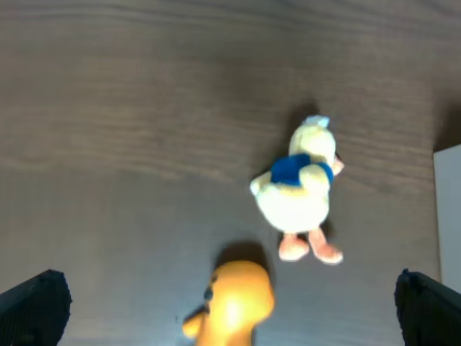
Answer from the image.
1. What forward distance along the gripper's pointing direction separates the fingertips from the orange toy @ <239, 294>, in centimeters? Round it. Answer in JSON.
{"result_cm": 17}
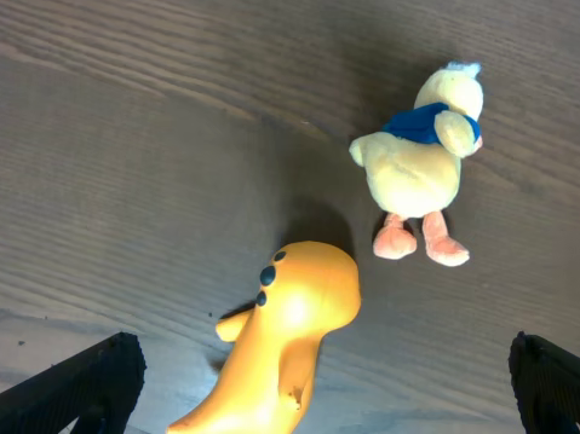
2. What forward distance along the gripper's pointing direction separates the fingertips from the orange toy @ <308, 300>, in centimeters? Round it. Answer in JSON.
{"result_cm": 12}
